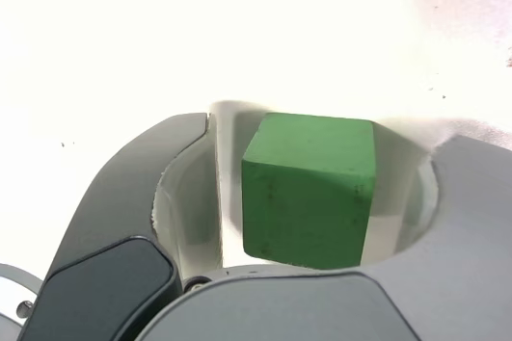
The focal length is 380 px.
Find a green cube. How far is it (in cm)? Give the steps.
Location: (308, 169)
Endpoints: (242, 186), (371, 196)
Span in pixels = sqrt((371 - 242)^2 + (196 - 186)^2) = 129 px
Real span ≈ 3.8 cm
Depth = focal length * real span / span in pixels = 380 * 3.8 / 129 = 11.2 cm
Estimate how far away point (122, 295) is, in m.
0.065
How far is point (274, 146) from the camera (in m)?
0.121
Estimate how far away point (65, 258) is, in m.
0.073
